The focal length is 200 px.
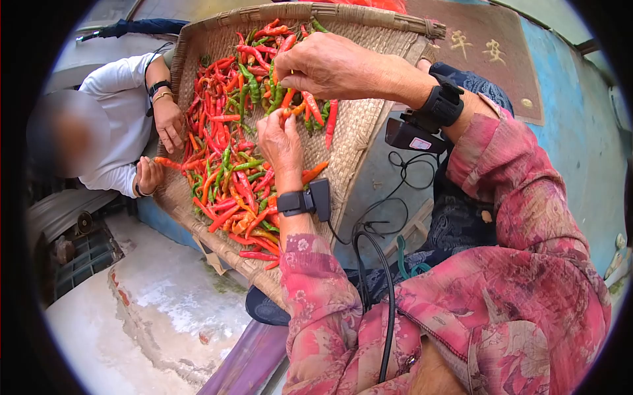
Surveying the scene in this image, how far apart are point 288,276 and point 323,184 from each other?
6.14 inches

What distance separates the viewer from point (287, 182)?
306mm

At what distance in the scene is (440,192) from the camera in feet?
1.105

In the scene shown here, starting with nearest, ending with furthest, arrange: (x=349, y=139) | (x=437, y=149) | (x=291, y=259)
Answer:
1. (x=437, y=149)
2. (x=291, y=259)
3. (x=349, y=139)

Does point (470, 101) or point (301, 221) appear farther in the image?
point (301, 221)

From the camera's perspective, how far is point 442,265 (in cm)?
24.0

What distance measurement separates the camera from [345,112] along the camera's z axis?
13.86 inches

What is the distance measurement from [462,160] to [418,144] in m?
0.057

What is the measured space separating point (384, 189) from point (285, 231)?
1.561 feet

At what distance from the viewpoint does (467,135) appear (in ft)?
0.527

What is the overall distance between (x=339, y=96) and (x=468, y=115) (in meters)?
0.127

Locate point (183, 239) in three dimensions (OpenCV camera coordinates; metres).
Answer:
(-1.168, 0.294, 1.253)

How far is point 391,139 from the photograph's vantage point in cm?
19.6

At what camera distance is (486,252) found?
0.570ft

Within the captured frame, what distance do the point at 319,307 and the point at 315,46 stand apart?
0.976 ft

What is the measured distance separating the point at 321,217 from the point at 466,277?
237mm

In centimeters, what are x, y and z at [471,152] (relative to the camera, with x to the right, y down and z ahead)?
(14.7, -5.2, 17.3)

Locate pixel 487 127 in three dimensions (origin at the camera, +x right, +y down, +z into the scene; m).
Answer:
(0.151, -0.073, 0.144)

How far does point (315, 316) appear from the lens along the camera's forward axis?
0.759 feet

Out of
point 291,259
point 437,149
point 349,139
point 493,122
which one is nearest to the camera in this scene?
point 493,122

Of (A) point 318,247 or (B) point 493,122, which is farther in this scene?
(A) point 318,247

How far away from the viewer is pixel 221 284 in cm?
93.4
